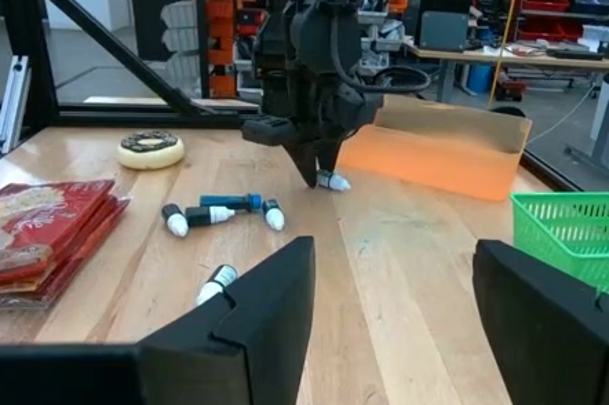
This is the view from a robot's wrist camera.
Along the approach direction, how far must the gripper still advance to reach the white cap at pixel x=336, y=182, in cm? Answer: About 42.3 cm along the axis.
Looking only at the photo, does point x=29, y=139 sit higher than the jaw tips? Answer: Yes.
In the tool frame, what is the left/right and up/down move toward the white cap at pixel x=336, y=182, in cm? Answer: Move the gripper 2.7 cm left and 14.4 cm down.
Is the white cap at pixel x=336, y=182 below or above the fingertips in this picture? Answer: The white cap at pixel x=336, y=182 appears above the fingertips in the picture.
